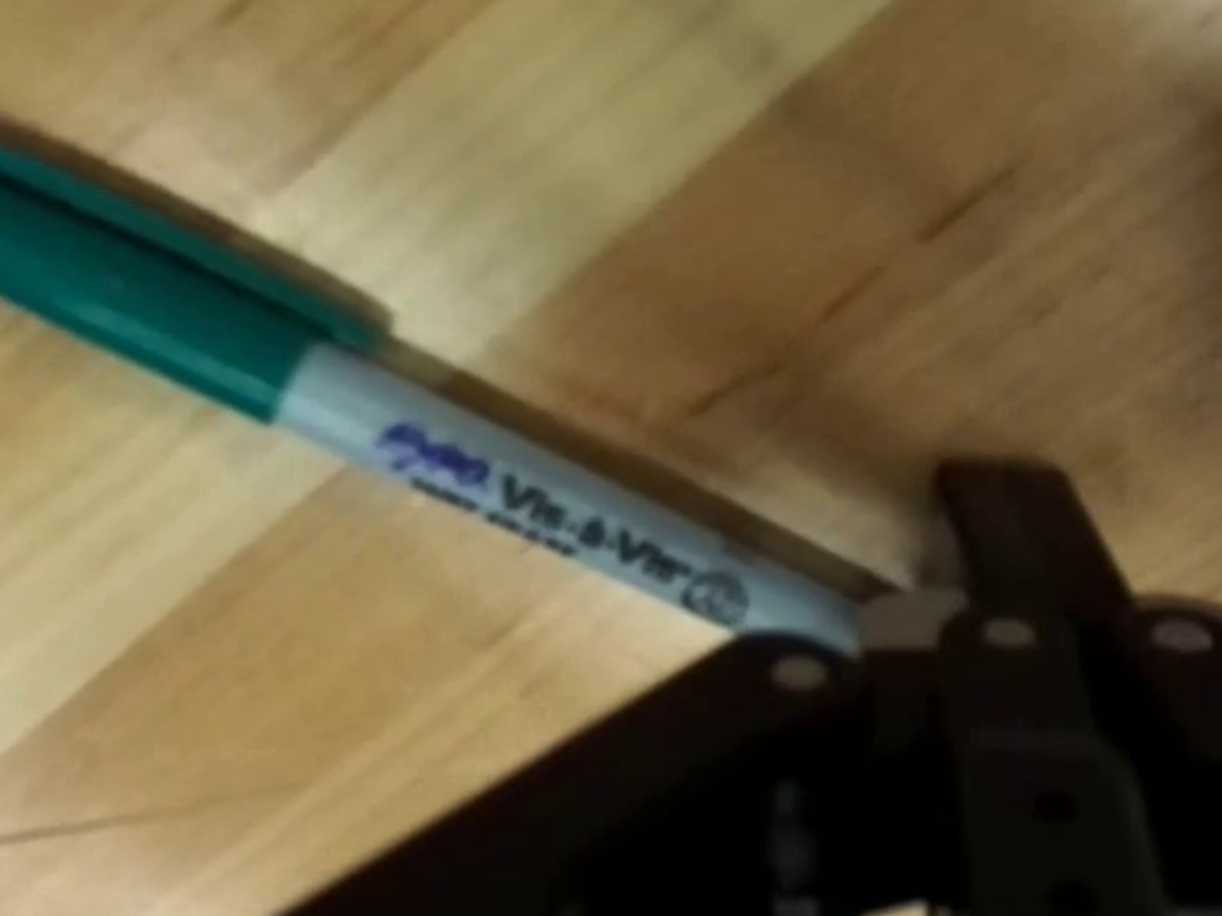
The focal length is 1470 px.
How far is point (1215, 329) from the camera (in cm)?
16.1
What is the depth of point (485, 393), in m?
0.161
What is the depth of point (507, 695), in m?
0.174
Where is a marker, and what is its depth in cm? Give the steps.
Location: (93, 263)
Edge pixels: (302, 437), (360, 316)
Span in pixels = √((360 - 302)² + (437 - 316)²) = 134 px
Physical span ≈ 1.4 cm
Depth = focal length · physical span / span in pixels = 1470 · 1.4 / 134 = 15.4 cm
